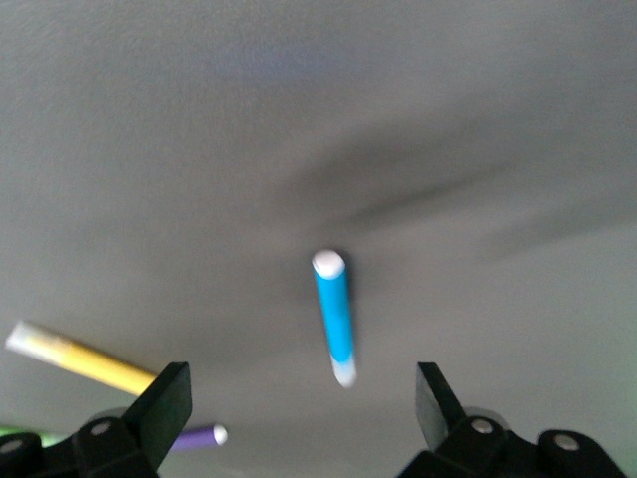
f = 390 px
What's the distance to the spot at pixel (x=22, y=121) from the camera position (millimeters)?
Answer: I'd say 151 millimeters.
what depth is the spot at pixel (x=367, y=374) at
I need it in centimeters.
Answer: About 29.9 centimeters.
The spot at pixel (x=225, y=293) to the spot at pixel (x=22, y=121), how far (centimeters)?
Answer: I'd say 12.6 centimeters.
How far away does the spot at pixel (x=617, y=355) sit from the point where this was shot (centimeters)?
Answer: Roughly 27.0 centimeters from the viewpoint.
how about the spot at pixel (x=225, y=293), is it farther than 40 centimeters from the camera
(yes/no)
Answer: no
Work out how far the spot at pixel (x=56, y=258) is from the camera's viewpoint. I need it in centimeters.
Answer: Estimated at 20.9 centimeters.
